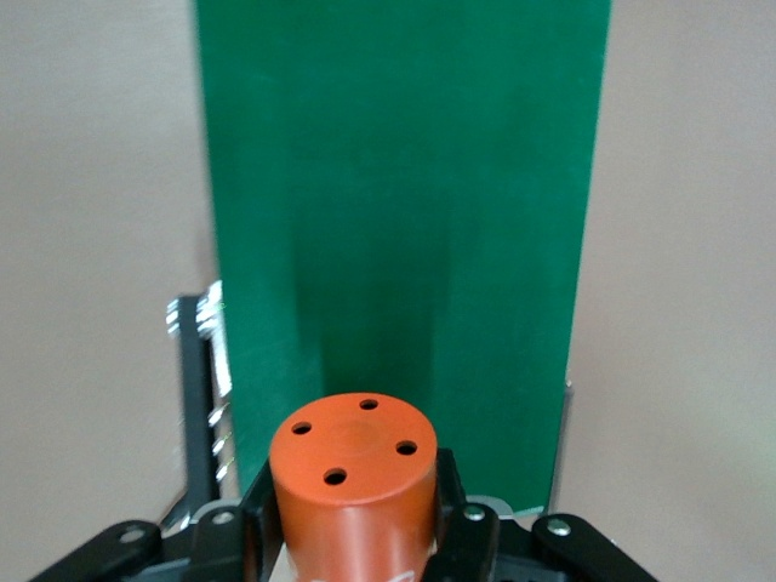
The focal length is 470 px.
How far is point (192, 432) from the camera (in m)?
0.213
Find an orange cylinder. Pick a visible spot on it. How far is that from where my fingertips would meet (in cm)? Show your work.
Where the fingertips would meet: at (362, 473), depth: about 16.4 cm
Orange cylinder: at (352, 455), depth: about 12.4 cm
Forward = object depth - fingertip depth = 12.4 - 16.4 = -4.0 cm
Right of the fingertips: about 0.0 cm
Down from the fingertips: about -2.0 cm
Distance = sqrt(forward^2 + right^2 + down^2) = sqrt((-4.0)^2 + 0.0^2 + (-2.0)^2) = 4.5 cm
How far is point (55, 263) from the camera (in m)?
0.229
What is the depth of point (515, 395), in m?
0.214
